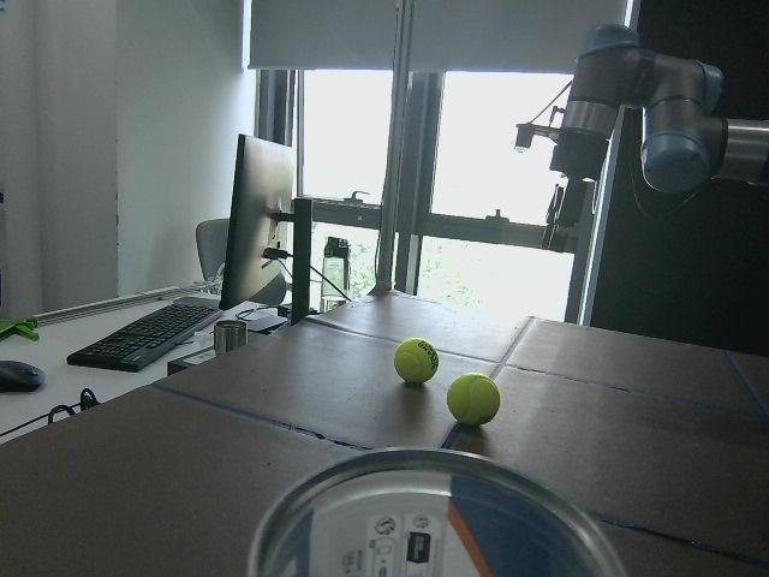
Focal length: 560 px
(1) Tell me the width of the tennis ball seen at x=474, y=393 in the real world. [centimeters] A rough figure will do. Just the number.
Solution: 6
(2) How far does the camera sit from the tennis ball seen at x=474, y=393? [centimeters] A rough figure will do. Just the number.
Solution: 70
